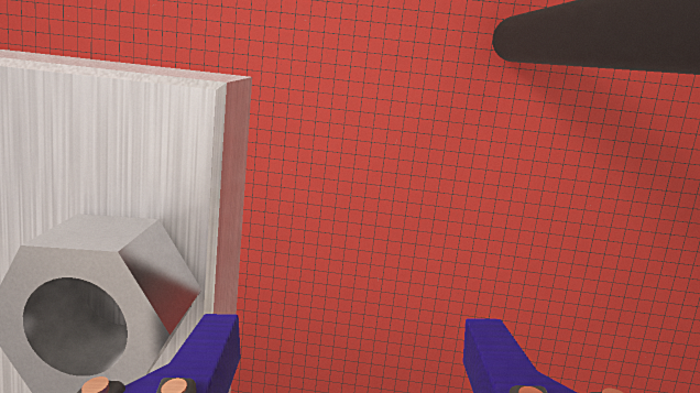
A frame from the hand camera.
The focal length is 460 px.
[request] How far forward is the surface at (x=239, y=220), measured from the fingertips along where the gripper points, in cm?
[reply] 3.3 centimetres.
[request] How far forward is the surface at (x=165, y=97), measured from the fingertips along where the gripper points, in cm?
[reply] 1.1 centimetres.
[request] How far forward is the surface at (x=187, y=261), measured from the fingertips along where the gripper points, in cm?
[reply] 0.9 centimetres.
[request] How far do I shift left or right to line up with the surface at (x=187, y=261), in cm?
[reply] For the surface at (x=187, y=261): 4.3 centimetres left.
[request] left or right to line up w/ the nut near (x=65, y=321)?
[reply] For the nut near (x=65, y=321), it's left.
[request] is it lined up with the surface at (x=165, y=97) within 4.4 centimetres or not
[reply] No.
